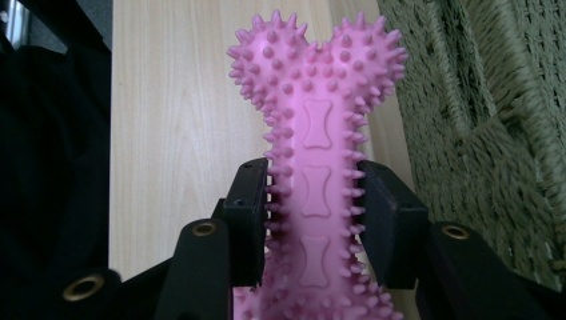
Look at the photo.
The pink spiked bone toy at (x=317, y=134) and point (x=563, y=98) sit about 0.243m from each other.
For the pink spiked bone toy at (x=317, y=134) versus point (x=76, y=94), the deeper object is point (x=76, y=94).
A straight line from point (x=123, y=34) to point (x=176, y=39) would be 0.055m long.
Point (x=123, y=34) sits 0.272m from the camera.
